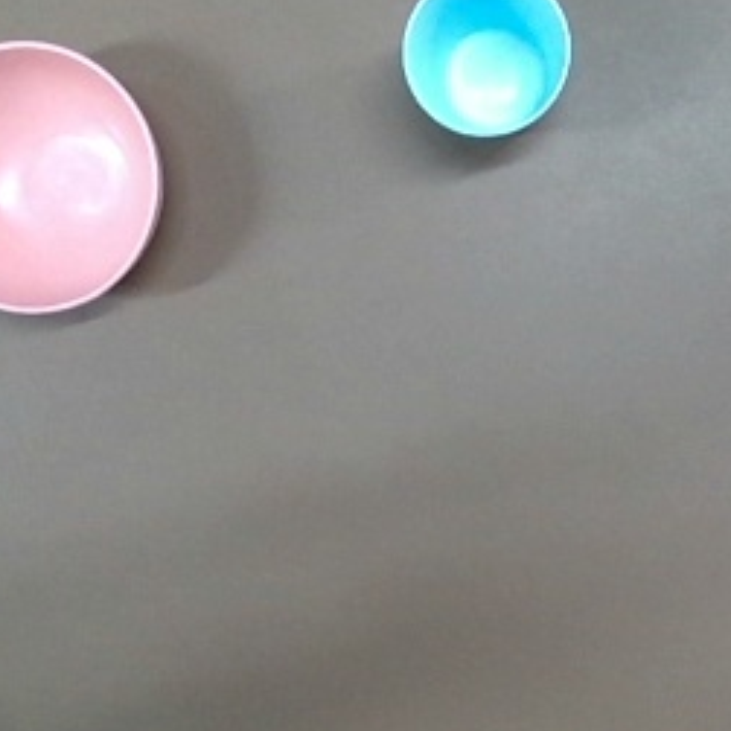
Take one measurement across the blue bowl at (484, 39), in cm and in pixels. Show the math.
Physical size ≈ 8.2 cm
Edges: (403, 50), (569, 50)
Apparent size = 569 - 403 = 166 px
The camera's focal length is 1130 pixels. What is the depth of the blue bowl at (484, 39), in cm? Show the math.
Depth = focal length * physical size / apparent size = 1130 * 8.2 / 166 = 55.8 cm
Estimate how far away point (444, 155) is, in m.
0.60
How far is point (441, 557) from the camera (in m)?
0.62
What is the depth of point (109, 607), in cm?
64.0
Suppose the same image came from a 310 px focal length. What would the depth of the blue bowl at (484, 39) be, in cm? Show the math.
Depth = focal length * physical size / apparent size = 310 * 8.2 / 166 = 15.3 cm
